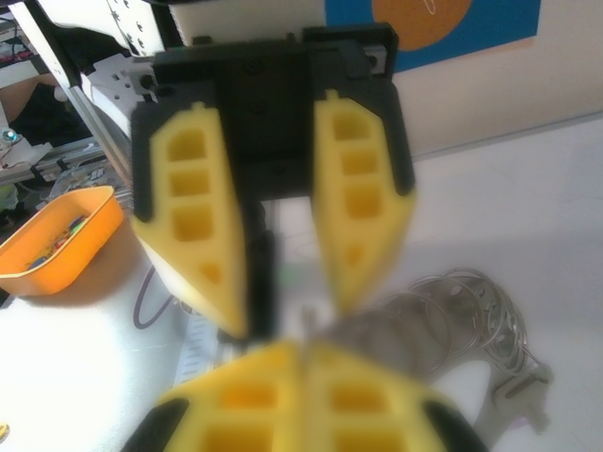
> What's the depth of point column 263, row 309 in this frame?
47.1 cm
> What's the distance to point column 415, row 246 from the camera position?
50.2 cm
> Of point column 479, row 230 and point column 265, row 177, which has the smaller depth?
Point column 265, row 177
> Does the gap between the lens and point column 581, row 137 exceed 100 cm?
Nope
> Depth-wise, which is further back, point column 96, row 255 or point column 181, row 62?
Point column 96, row 255
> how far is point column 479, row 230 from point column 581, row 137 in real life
28.2 cm
